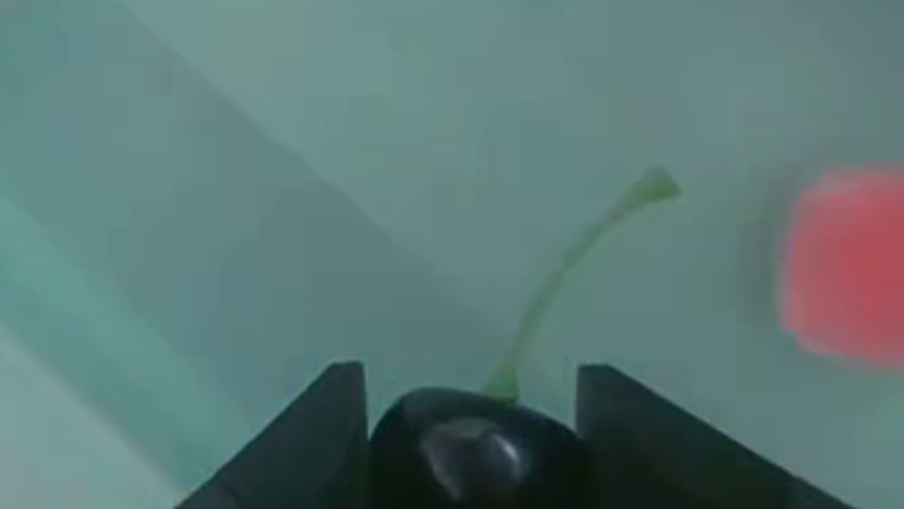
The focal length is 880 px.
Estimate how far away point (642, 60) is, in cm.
16.0
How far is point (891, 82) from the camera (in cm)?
15.3
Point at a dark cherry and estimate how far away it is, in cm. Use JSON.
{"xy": [477, 458], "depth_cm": 9.2}
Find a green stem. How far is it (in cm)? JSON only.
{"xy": [656, 188], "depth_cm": 16.2}
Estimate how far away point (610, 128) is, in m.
0.16
